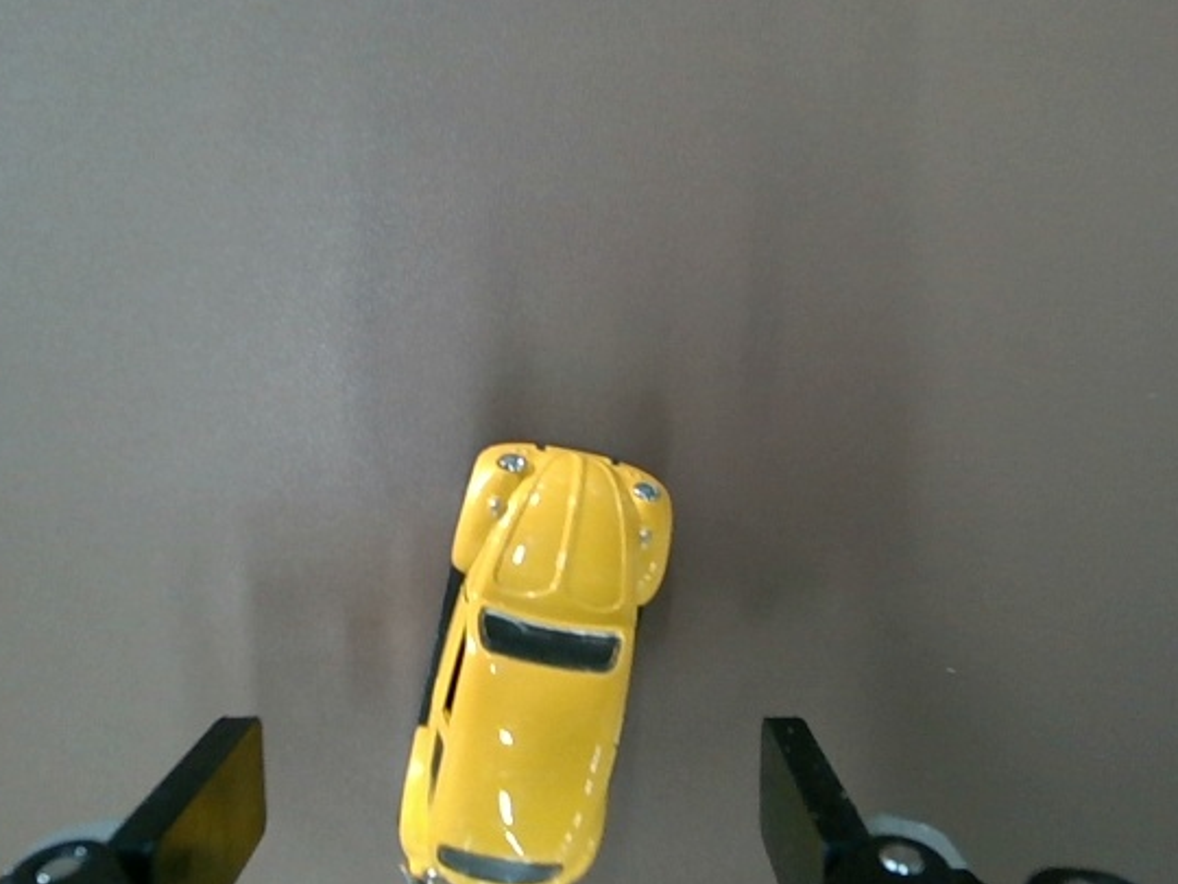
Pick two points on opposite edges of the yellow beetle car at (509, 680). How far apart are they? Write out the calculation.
Real size ~ 4.1 cm
Opposite edges: (433, 662), (624, 708)
Size in the image = sqrt((624 - 433)**2 + (708 - 662)**2) = 196 px
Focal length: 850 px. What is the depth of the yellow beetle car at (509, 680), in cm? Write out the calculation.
Distance from the camera = focal length * real size / size in the image = 850 * 4.1 / 196 = 17.8 cm
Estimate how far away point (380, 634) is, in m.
0.195
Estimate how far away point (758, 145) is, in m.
0.198
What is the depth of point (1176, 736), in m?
0.211
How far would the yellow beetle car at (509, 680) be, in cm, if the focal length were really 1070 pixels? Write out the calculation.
Distance from the camera = focal length * real size / size in the image = 1070 * 4.1 / 196 = 22.4 cm
